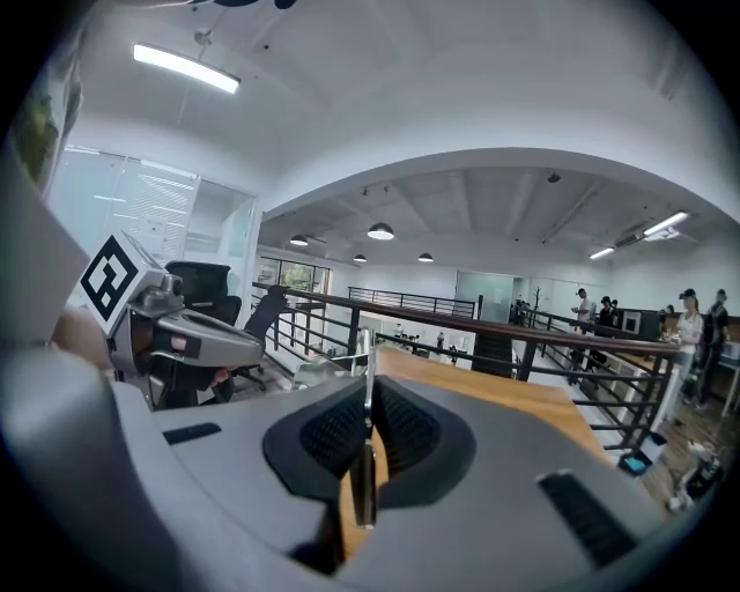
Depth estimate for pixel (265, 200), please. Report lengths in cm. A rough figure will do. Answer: 241 cm
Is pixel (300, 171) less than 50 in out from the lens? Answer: nope
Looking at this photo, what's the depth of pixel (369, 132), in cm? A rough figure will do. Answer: 141 cm
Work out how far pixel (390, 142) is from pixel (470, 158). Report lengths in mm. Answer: 713 mm
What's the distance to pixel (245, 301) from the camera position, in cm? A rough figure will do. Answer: 236 cm
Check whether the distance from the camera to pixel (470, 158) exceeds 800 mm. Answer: yep
